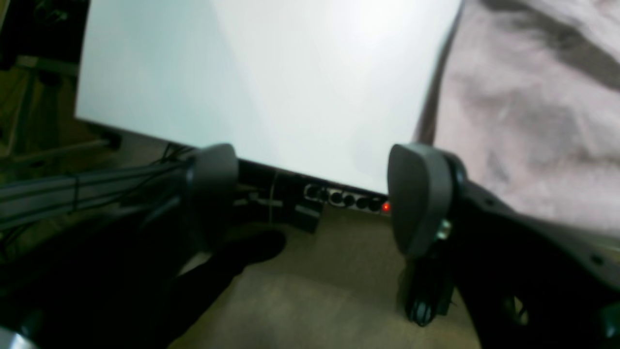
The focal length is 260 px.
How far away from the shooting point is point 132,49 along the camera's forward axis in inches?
7.92

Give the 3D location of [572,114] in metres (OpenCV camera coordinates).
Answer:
(0.166, -0.041, 0.167)

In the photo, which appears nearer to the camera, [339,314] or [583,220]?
[583,220]

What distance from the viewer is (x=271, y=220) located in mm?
934

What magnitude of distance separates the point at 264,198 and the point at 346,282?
0.417 metres

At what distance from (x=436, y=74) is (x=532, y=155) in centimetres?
8.4

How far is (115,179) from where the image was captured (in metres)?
0.509

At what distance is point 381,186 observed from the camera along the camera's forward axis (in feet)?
0.625

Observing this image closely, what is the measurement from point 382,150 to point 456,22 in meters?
0.095

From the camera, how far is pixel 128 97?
206mm

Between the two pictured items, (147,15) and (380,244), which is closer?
(147,15)

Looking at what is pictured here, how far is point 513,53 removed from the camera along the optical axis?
16.8cm

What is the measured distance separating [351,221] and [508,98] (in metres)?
0.765

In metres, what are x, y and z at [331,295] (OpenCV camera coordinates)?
(0.057, 0.424, 0.944)

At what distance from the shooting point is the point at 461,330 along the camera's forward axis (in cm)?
88.8

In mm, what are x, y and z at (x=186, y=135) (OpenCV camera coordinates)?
(-100, -33, 205)

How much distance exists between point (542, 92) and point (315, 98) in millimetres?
148

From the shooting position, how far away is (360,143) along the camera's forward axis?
189 millimetres

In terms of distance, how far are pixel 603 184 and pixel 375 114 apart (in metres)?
0.159

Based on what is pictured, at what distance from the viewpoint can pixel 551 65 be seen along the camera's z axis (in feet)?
0.543

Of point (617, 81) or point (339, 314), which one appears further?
point (339, 314)
